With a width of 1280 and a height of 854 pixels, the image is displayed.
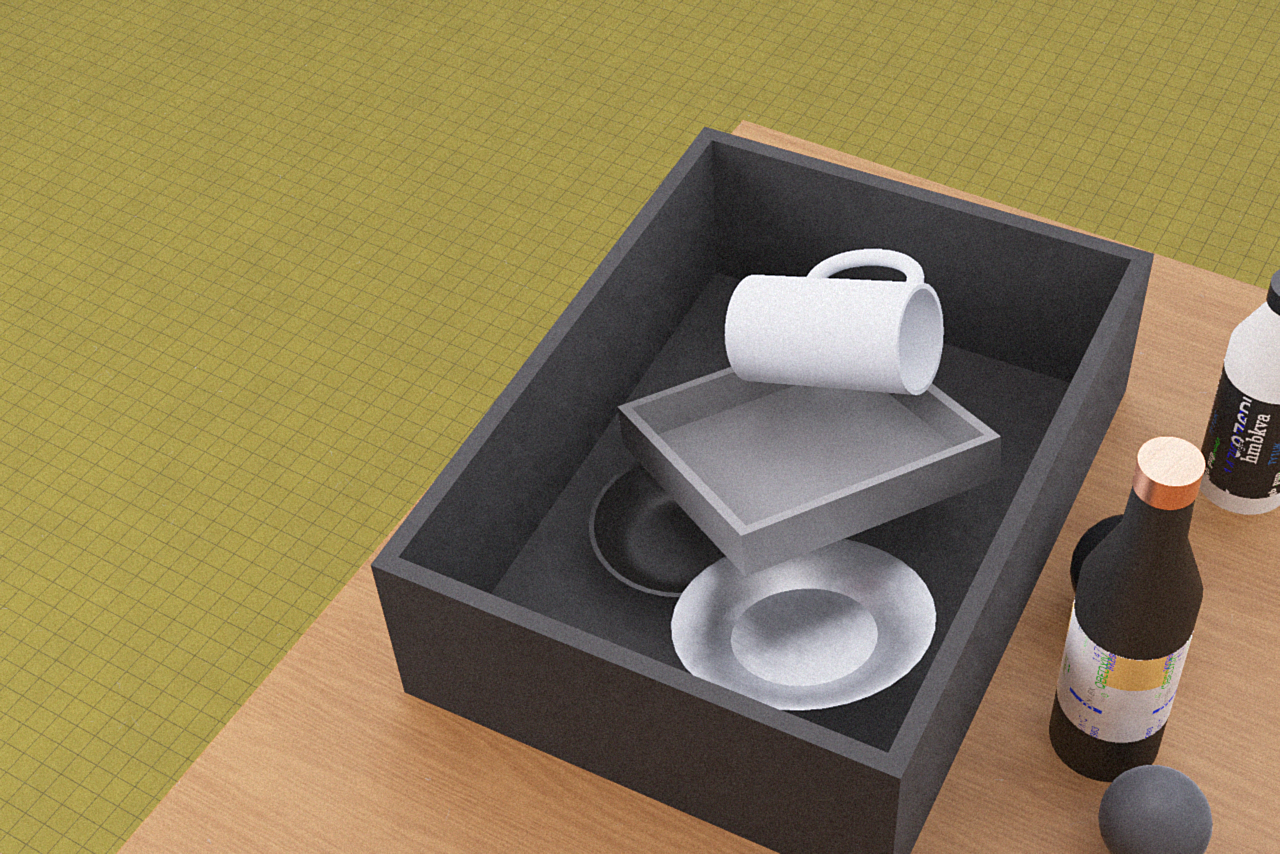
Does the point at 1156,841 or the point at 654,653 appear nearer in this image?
the point at 1156,841

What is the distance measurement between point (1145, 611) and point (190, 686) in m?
1.16

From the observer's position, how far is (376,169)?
2315 mm

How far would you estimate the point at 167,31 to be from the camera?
2.54 meters

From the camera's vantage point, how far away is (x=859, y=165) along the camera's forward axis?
1.34 meters

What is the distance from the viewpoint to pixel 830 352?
3.511 ft

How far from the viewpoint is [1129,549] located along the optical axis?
0.87m

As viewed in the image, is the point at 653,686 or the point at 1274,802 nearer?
the point at 653,686

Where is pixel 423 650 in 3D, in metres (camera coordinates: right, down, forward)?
(-0.119, 0.123, 1.004)

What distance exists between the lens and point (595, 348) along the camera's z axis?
1119mm

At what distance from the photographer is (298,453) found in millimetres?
1996

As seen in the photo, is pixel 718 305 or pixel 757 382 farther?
pixel 718 305

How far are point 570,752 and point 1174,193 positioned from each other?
1454mm

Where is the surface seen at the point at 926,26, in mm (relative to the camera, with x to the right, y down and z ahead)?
(386, -539, 2454)

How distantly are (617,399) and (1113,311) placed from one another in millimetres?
317

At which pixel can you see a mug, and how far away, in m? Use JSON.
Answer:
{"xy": [838, 328], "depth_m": 1.065}

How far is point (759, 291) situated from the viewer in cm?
110.3

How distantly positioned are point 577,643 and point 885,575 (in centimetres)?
21.3

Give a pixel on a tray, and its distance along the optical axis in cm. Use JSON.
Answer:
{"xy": [802, 459], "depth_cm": 110.2}
